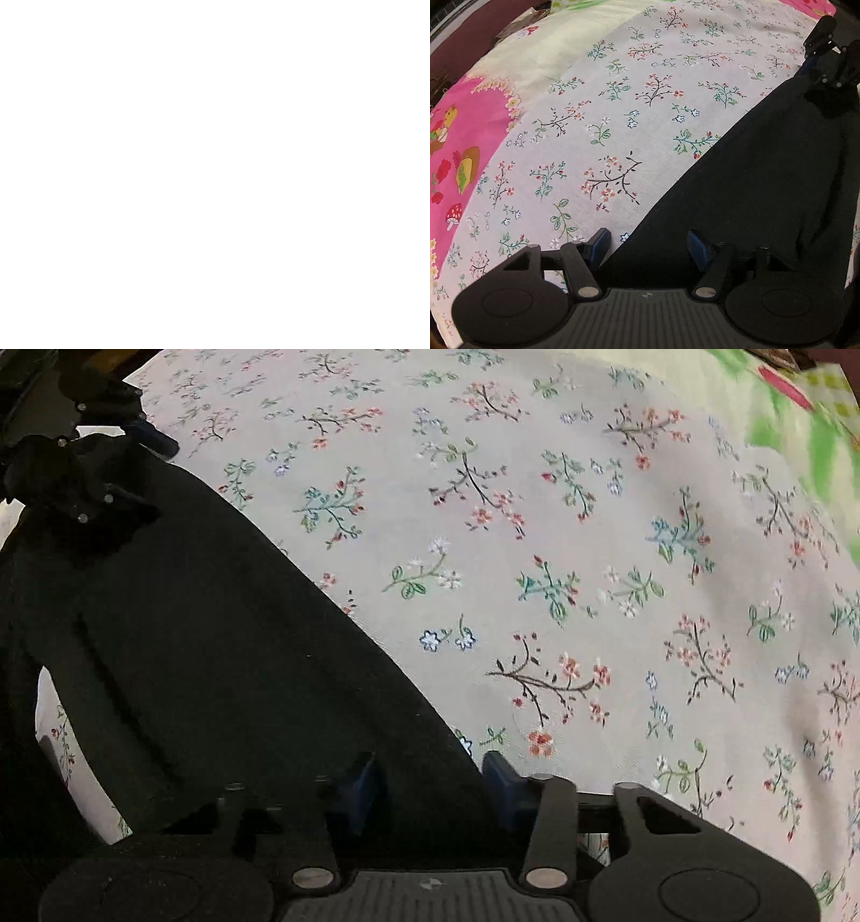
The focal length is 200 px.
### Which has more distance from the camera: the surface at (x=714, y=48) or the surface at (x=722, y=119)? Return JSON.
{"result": "surface at (x=714, y=48)"}

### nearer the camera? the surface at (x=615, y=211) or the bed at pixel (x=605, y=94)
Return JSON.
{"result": "surface at (x=615, y=211)"}

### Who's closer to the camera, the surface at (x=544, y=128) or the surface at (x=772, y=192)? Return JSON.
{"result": "surface at (x=772, y=192)"}

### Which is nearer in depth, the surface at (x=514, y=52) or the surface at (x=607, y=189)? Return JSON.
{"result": "surface at (x=607, y=189)"}

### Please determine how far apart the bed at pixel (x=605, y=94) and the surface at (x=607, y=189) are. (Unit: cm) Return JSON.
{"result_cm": 10.6}

